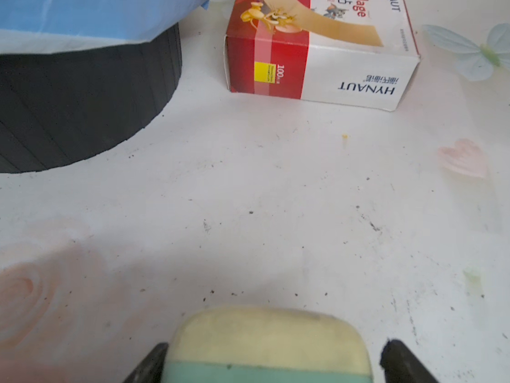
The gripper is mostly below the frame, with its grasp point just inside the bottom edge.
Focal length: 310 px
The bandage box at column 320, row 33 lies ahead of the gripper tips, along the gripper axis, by 17.4 centimetres.
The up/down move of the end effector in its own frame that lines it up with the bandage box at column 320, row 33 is 8.1 centimetres up.
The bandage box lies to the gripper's right.
